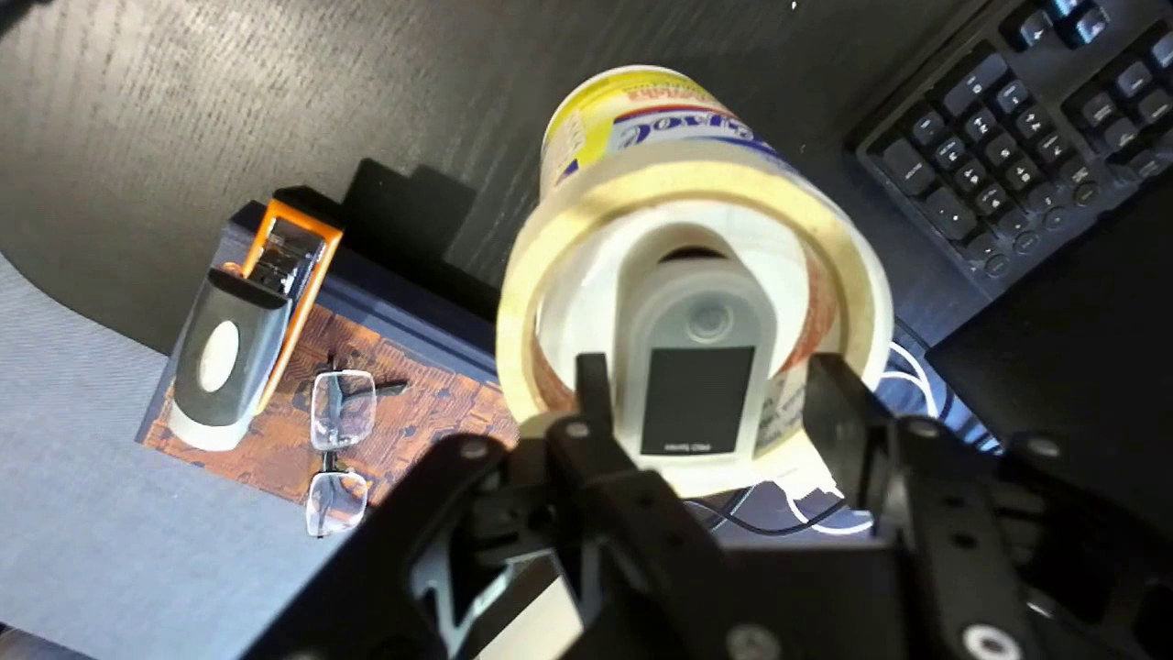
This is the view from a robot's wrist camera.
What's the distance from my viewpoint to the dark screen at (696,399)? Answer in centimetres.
17.1 cm.
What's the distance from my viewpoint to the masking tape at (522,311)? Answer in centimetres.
16.7 cm.
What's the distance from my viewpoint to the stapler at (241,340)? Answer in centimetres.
27.2 cm.
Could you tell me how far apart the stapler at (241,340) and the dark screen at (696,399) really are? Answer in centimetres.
19.6 cm.
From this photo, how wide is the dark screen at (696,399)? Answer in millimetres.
26 mm.
